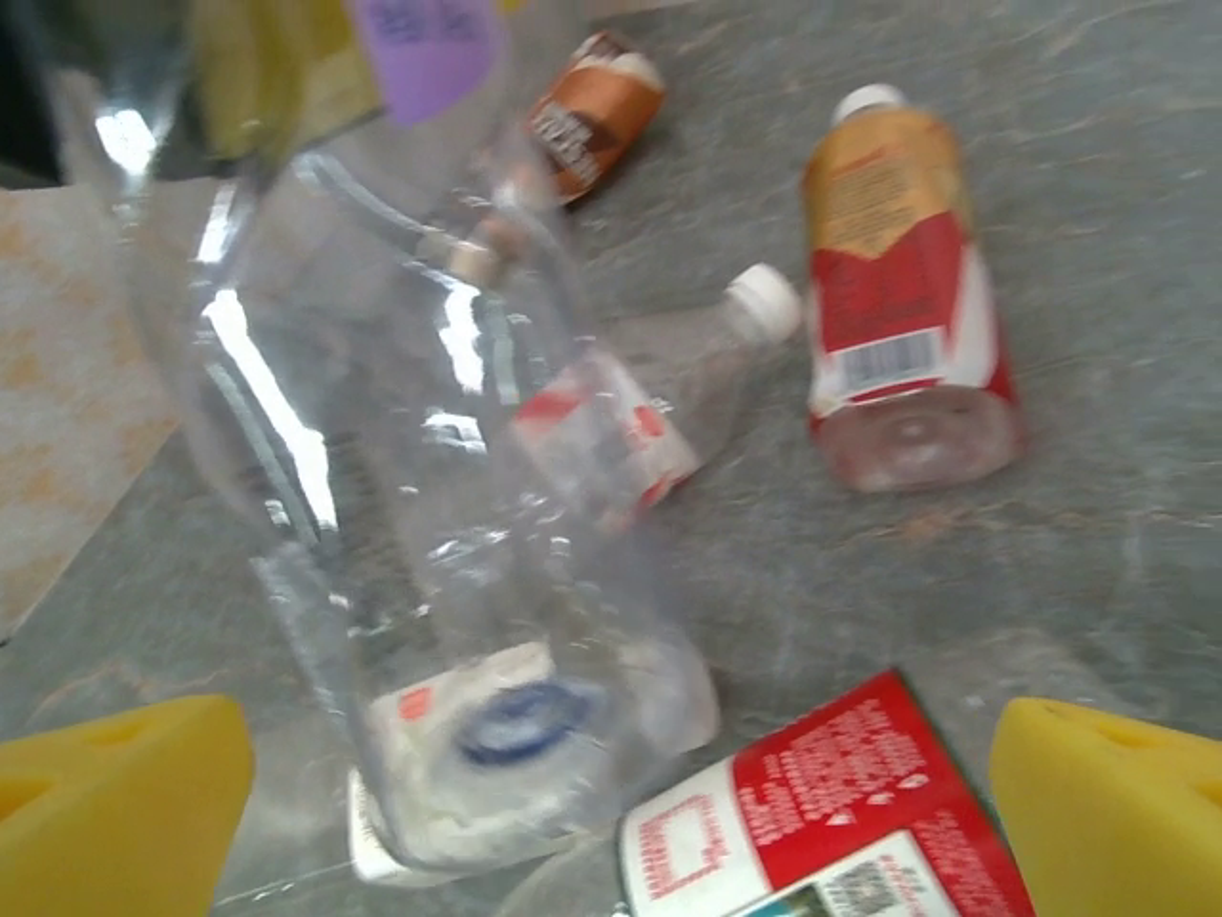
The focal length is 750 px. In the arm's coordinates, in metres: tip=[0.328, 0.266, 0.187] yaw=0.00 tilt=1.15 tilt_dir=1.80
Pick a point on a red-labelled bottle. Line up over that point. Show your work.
Red-labelled bottle: pixel (812, 822)
Going straight down, the gripper lands at: (839, 854)
Error right in the picture ≈ -0.005 m
Error up in the picture ≈ 0.008 m
Picture right, in the arm's axes = (cos(yaw), sin(yaw)) = (cos(0.00), sin(0.00)) = (1.000, 0.000)
Picture up, in the arm's axes = (-sin(yaw), cos(yaw)) = (0.000, 1.000)
Move = error right * picture right + error up * picture up = -0.005 * (1.000, 0.000) + 0.008 * (0.000, 1.000) = (-0.005, 0.008) m
New position = tip + move = (0.328, 0.266) + (-0.005, 0.008) = (0.323, 0.274) m
Length of the move = sqrt((-0.005)^2 + 0.008^2) = 0.009 m
Lined up before moving (within 0.02 m)? 0.009 < 0.02, so yes
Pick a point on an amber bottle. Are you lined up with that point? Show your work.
Amber bottle: pixel (898, 287)
Going straight down, the gripper lands at: (839, 854)
Error right in the picture ≈ 0.051 m
Error up in the picture ≈ 0.160 m
Picture right, in the arm's axes = (cos(yaw), sin(yaw)) = (cos(0.00), sin(0.00)) = (1.000, 0.000)
Picture up, in the arm's axes = (-sin(yaw), cos(yaw)) = (0.000, 1.000)
Move = error right * picture right + error up * picture up = 0.051 * (1.000, 0.000) + 0.160 * (0.000, 1.000) = (0.051, 0.160) m
New position = tip + move = (0.328, 0.266) + (0.051, 0.160) = (0.379, 0.426) m
Length of the move = sqrt(0.051^2 + 0.160^2) = 0.168 m
Lined up (within 0.02 m)? 0.168 >= 0.02, so no
